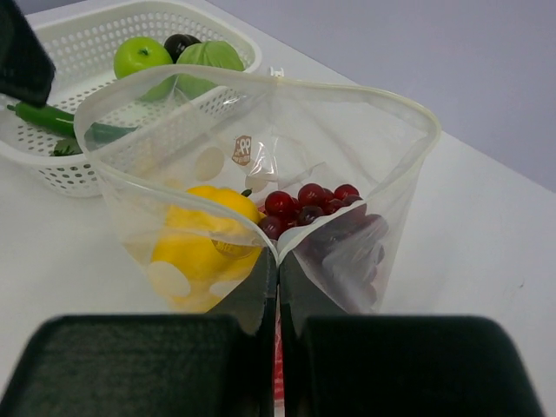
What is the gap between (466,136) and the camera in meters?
0.576

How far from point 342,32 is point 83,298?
57.1 centimetres

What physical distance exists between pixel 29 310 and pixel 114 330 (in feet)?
1.179

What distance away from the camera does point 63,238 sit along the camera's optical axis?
357 millimetres

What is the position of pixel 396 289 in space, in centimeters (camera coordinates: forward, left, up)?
(38.7, -13.1, -8.8)

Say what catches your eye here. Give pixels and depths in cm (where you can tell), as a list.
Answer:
- basket (52, 166): 30.9 cm
- zip-top bag (365, 156)
- green food (140, 58): 44.6 cm

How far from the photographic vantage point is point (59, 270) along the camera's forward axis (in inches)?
13.23

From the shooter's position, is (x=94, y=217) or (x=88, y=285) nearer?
(x=88, y=285)

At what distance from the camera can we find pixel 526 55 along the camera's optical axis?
1.518 ft

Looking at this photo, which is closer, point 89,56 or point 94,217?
point 94,217

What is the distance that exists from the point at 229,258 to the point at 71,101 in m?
0.434

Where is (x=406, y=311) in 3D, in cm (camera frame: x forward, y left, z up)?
(37.2, -13.7, -10.9)

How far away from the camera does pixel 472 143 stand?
1.891ft

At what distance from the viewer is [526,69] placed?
472mm

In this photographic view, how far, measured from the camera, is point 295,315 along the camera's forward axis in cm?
7.8

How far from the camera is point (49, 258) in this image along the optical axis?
0.342m

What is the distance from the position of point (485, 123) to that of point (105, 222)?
57.4 centimetres
